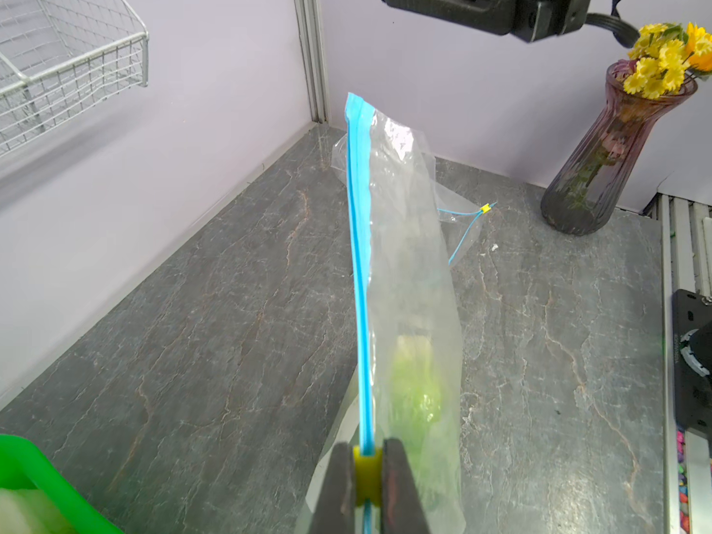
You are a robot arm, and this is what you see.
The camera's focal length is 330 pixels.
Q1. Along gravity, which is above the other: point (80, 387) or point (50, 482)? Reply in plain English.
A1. Point (50, 482) is higher.

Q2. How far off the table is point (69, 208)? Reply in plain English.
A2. It's 117 millimeters up.

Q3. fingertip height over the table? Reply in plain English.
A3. The tips are 294 millimeters up.

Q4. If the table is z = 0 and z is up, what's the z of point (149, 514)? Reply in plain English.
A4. It's 0 millimeters up.

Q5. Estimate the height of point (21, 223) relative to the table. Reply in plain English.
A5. Its height is 133 millimeters.

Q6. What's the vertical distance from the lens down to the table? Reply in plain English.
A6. It's 400 millimeters up.

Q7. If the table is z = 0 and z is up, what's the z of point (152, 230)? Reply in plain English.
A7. Its height is 19 millimeters.

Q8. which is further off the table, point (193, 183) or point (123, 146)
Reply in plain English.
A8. Point (123, 146) is higher.

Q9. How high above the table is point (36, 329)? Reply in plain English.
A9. Its height is 15 millimeters.

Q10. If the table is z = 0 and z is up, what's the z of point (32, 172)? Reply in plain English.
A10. Its height is 172 millimeters.

